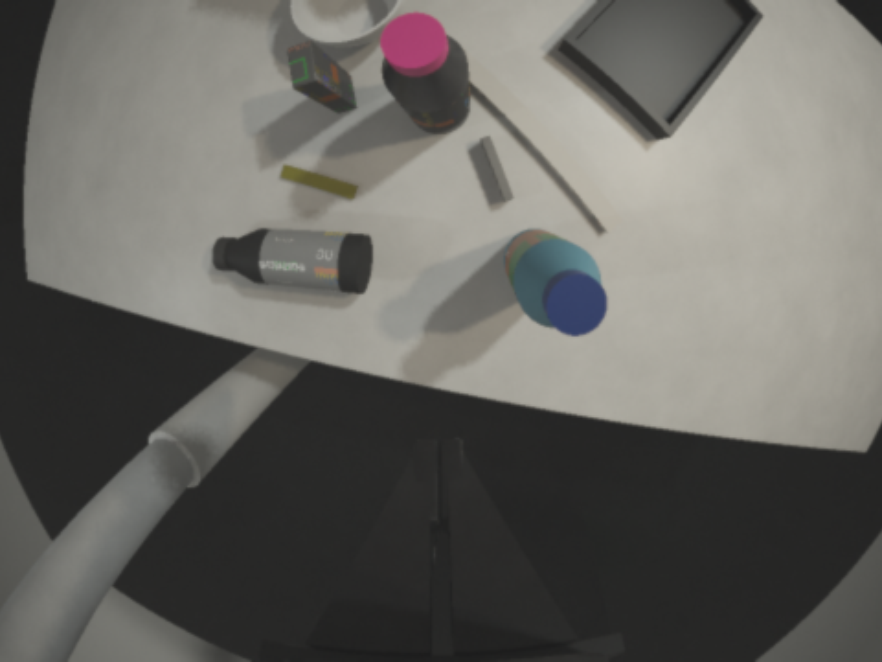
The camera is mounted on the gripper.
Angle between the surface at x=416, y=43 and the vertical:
90 deg
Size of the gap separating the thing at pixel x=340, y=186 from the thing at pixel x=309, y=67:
2.1 inches
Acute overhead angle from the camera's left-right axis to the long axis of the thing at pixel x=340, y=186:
20 deg
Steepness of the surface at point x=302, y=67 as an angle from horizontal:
0 deg
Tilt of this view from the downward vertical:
20 deg
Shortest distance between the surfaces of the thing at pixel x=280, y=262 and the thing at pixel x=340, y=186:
1.1 inches
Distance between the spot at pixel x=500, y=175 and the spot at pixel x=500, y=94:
2.6 inches
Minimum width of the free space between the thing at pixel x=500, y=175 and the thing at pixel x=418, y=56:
0.7 inches
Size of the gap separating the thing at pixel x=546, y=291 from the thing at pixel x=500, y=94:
1.4 inches
